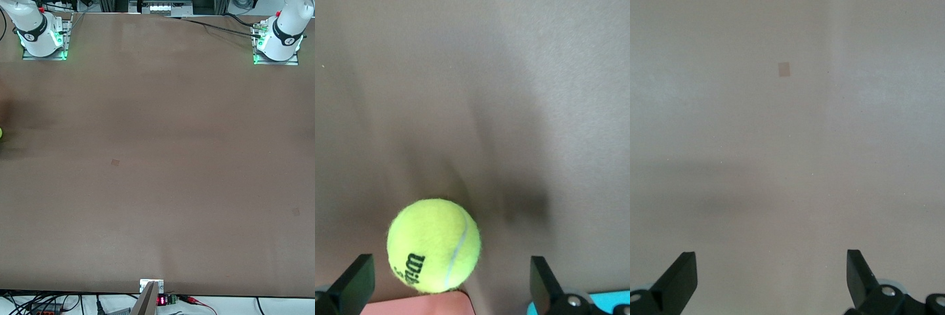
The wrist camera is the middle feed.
Question: In the image from the wrist camera, what shift lines the gripper up on the yellow-green tennis ball located at (x=433, y=244) (m)?
Answer: 0.013 m left, 0.010 m up

Question: How far must the fingertips go to be at the pink bin located at (x=423, y=314) (m)?
Answer: 0.085 m

Question: How far is the yellow-green tennis ball located at (x=433, y=244) from me, looking through this camera (m)?
Answer: 0.167 m

